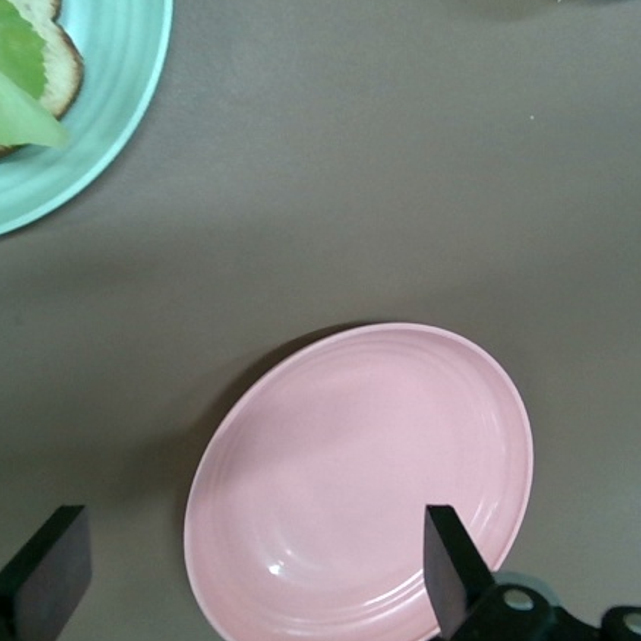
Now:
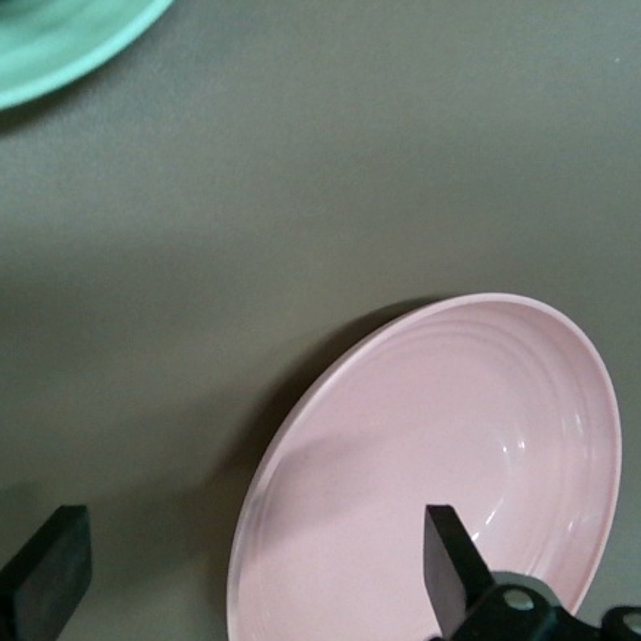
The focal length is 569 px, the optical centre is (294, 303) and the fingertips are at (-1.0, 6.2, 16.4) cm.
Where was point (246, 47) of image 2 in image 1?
[193, 153]
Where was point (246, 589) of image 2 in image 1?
[202, 519]
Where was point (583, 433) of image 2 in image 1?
[499, 430]
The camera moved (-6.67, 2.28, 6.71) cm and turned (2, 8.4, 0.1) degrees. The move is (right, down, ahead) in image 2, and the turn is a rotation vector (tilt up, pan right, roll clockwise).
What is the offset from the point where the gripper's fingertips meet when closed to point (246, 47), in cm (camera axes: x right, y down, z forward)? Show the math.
In image 1: (193, 153)
Lens distortion: small
Without the rotation = (193, 153) rotated by (-2, -8.4, -0.1) degrees = (105, 169)
Shift in x = 105 − 246 = -141 px
Pixels from centre = 105 − 294 = -189 px
Depth = (focal length × move right − pixels from centre × move ahead) / shift = (569 × (-6.67) − (-189) × 6.71) / (-141) = (-3795.23 − (-1268.19)) / (-141) = -2527.04 / (-141) = 17.9 cm
Right of the camera = (x − centre x) × depth / focal length = (246 − 294) × 17.9 / 569 = -1.5 cm
Down from the camera = (y − centre y) × depth / focal length = (47 − 303) × 17.9 / 569 = -8.1 cm
From the fingertips = (right, down, depth) − fingertips = (-1.5, -8.1, 17.9) − (-1.0, 6.2, 16.4) = (-0.5, -14.3, 1.5) cm
Would closing now pinch that exact spot? no
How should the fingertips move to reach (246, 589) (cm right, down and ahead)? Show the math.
In image 1: (202, 519)
Lens distortion: small
Without the rotation = (202, 519) rotated by (-2, -8.4, -0.1) degrees = (112, 551)
Shift in x = 112 − 246 = -134 px
Pixels from centre = 112 − 294 = -182 px
Depth = (focal length × move right − pixels from centre × move ahead) / shift = (569 × (-6.67) − (-182) × 6.71) / (-134) = (-3795.23 − (-1221.22)) / (-134) = -2574.01 / (-134) = 19.2 cm
Right of the camera = (x − centre x) × depth / focal length = (246 − 294) × 19.2 / 569 = -1.6 cm
Down from the camera = (y − centre y) × depth / focal length = (589 − 303) × 19.2 / 569 = 9.7 cm
From the fingertips = (right, down, depth) − fingertips = (-1.6, 9.7, 19.2) − (-1.0, 6.2, 16.4) = (-0.6, 3.5, 2.8) cm
Would closing now pinch that exact spot? no
